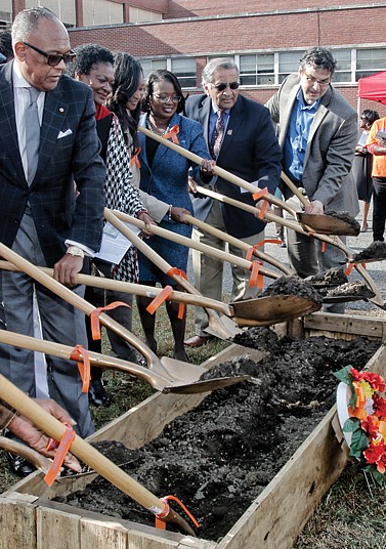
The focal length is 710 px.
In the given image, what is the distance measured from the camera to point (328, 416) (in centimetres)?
321

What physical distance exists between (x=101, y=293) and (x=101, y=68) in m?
1.36

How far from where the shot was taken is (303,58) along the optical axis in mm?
5277

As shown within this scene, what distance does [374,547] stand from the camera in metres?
2.85

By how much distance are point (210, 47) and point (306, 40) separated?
4411 millimetres

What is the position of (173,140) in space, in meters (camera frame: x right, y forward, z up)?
(-0.13, 4.86, 0.92)

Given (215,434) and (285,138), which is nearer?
(215,434)

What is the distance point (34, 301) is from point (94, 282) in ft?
1.87

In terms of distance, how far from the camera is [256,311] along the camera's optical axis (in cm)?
325

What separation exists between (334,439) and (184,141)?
2526 mm

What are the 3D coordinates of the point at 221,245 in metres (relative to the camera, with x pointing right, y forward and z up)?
(0.23, 5.79, 0.24)

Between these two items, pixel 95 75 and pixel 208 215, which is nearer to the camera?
pixel 95 75

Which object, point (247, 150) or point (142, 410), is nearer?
point (142, 410)

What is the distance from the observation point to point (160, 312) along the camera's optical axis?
6.51 m

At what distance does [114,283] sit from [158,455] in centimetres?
85

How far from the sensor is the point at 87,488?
296cm

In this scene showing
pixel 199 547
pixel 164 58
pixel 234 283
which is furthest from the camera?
pixel 164 58

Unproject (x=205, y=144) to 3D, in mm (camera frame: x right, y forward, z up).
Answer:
(88, 5073, 929)

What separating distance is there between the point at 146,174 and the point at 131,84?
0.76 m

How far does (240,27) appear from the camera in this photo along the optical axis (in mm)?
31456

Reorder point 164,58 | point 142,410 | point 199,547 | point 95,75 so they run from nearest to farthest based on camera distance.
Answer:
point 199,547 < point 142,410 < point 95,75 < point 164,58

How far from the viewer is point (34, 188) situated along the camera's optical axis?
3248mm

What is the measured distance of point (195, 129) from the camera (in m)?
5.03
